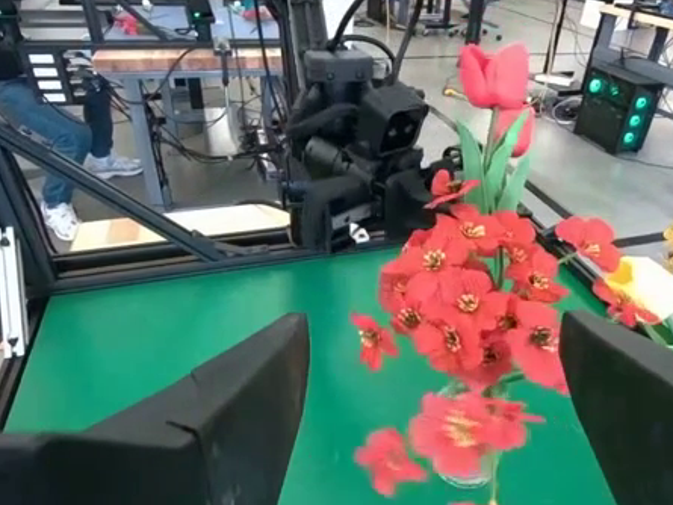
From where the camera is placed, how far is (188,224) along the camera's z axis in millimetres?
827

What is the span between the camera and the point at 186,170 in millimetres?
2751

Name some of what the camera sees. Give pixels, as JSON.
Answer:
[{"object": "red tulip", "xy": [495, 74]}]

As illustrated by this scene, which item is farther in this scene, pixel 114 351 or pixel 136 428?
pixel 114 351

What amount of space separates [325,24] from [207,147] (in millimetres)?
2586

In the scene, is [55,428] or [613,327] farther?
[55,428]

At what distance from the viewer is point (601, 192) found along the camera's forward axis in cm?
287.3

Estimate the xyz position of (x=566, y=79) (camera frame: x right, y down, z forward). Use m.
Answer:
(2.044, -1.541, 4.178)

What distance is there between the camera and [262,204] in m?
0.876

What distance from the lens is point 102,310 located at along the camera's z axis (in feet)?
2.191

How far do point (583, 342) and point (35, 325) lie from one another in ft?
2.271

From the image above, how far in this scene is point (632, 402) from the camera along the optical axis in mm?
76

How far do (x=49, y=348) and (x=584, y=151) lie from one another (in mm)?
3617

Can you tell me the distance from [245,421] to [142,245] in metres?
0.737

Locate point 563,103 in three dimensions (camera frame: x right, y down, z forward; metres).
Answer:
(1.877, -1.234, 3.891)

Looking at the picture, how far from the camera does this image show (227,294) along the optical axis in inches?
27.30

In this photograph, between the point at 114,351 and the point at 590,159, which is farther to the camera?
the point at 590,159

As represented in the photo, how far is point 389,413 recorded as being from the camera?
1.709 ft
